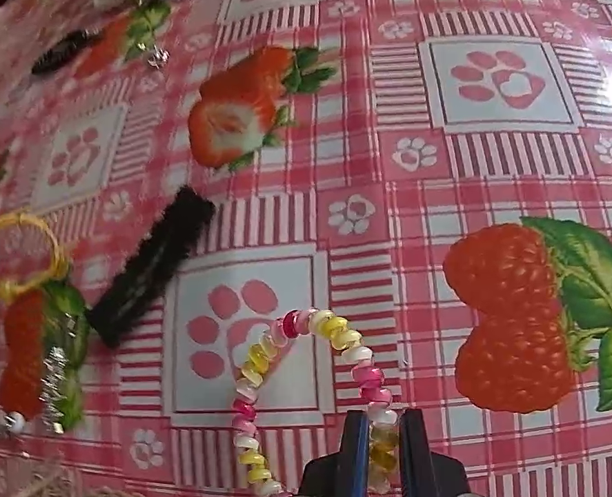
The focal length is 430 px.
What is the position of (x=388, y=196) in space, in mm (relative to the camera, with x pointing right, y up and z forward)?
(35, 23, 181)

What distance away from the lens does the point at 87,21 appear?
33.4 cm

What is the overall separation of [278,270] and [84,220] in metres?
0.13

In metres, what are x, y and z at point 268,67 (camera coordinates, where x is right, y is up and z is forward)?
(-0.025, 0.106, 0.231)

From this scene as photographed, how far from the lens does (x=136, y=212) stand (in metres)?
0.21

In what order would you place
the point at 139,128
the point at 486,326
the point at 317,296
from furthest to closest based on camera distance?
the point at 139,128
the point at 317,296
the point at 486,326

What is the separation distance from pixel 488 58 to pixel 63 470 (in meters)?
0.31

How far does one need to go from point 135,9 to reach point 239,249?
27.6cm

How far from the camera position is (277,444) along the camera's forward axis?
15.2 cm

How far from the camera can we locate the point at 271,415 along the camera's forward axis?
157mm

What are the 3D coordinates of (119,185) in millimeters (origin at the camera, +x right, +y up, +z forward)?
(-107, 39, 226)

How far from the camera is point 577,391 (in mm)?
131

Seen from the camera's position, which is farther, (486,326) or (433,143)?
(433,143)

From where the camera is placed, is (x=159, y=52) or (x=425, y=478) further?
(x=159, y=52)

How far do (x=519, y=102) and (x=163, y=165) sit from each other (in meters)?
0.19

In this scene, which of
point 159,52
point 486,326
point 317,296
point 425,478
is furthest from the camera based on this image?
point 159,52

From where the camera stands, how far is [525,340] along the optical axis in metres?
0.14

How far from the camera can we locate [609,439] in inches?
4.74

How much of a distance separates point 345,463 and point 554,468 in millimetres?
97

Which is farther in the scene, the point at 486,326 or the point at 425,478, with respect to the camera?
the point at 486,326

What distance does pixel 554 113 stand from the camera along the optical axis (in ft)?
0.59

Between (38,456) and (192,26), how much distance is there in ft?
0.95

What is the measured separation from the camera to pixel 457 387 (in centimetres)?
14.4
